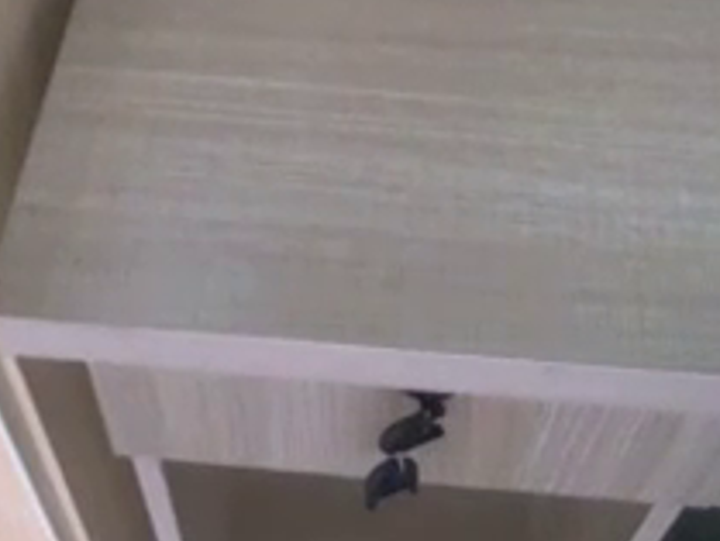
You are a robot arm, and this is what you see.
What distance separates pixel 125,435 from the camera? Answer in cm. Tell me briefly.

In camera coordinates, pixel 125,435 has a depth of 50.3 centimeters.

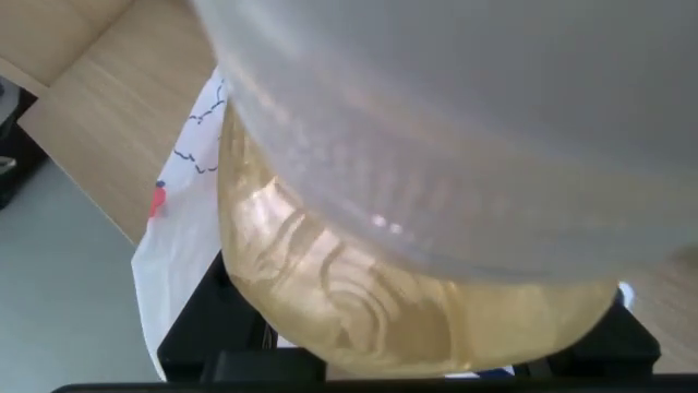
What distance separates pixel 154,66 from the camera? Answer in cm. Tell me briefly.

In camera coordinates, pixel 154,66 has a depth of 48.6 centimeters.

